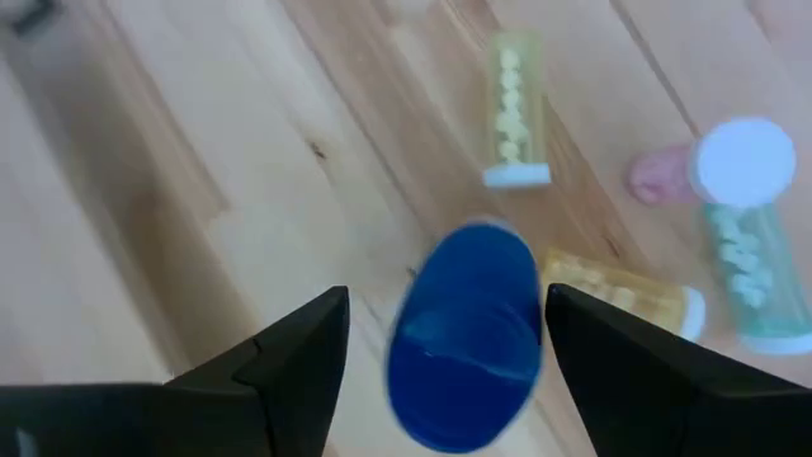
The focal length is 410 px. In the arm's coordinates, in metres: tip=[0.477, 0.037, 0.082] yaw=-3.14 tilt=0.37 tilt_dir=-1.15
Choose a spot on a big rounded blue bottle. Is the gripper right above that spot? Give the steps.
Big rounded blue bottle: pixel (463, 363)
Spot straight below the gripper: (448, 304)
Error right in the image ≈ 0.005 m
Error up in the image ≈ -0.014 m
Image right, in the arm's axes = (cos(yaw), sin(yaw)) = (cos(-3.14), sin(-3.14)) = (-1.000, -0.002)
Image up, in the arm's axes = (-sin(yaw), cos(yaw)) = (0.002, -1.000)
Move = error right * image right + error up * image up = 0.005 * (-1.000, -0.002) + (-0.014) * (0.002, -1.000) = (-0.005, 0.014) m
Goal = tip + move = (0.477, 0.037) + (-0.005, 0.014) = (0.472, 0.051) m
Distance to move = sqrt((-0.005)^2 + 0.014^2) = 0.015 m
Lined up (within 0.02 m)? 0.015 < 0.02, so yes
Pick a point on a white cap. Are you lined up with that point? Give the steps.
White cap: pixel (742, 164)
Spot straight below the gripper: (448, 304)
Error right in the image ≈ 0.085 m
Error up in the image ≈ 0.039 m
Image right, in the arm's axes = (cos(yaw), sin(yaw)) = (cos(-3.14), sin(-3.14)) = (-1.000, -0.002)
Image up, in the arm's axes = (-sin(yaw), cos(yaw)) = (0.002, -1.000)
Move = error right * image right + error up * image up = 0.085 * (-1.000, -0.002) + 0.039 * (0.002, -1.000) = (-0.085, -0.039) m
Goal = tip + move = (0.477, 0.037) + (-0.085, -0.039) = (0.392, -0.002) m
Distance to move = sqrt((-0.085)^2 + (-0.039)^2) = 0.094 m
Lined up (within 0.02 m)? 0.094 >= 0.02, so no
